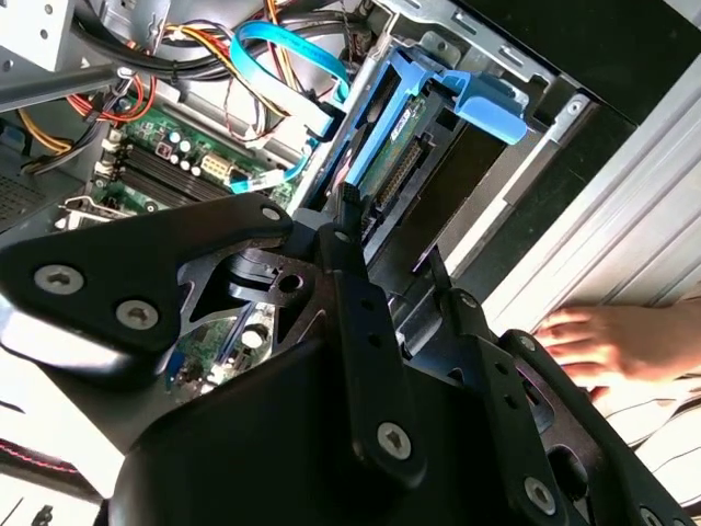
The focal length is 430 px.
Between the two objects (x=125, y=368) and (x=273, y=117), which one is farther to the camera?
(x=273, y=117)

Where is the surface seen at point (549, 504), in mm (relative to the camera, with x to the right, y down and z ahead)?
(31, 38, 67)

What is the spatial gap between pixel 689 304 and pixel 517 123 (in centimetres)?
39.7

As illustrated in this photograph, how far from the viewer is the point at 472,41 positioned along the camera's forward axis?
0.16m

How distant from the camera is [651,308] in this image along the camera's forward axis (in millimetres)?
411

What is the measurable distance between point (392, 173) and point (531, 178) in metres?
0.08

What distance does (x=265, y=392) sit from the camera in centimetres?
7.1

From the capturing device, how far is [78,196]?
35.4 cm

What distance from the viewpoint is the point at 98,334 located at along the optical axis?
0.06 metres

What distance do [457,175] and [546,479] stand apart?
0.09 metres

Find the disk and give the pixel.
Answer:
(404, 138)

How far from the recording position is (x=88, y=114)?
0.960 feet

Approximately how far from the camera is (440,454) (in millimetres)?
74

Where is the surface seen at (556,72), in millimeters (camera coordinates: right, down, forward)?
(81, -73, 166)

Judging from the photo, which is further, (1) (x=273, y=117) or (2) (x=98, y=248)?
(1) (x=273, y=117)

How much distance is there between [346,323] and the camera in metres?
0.08

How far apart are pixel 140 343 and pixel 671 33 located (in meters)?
0.20

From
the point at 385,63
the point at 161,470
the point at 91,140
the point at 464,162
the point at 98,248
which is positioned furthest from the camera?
the point at 91,140
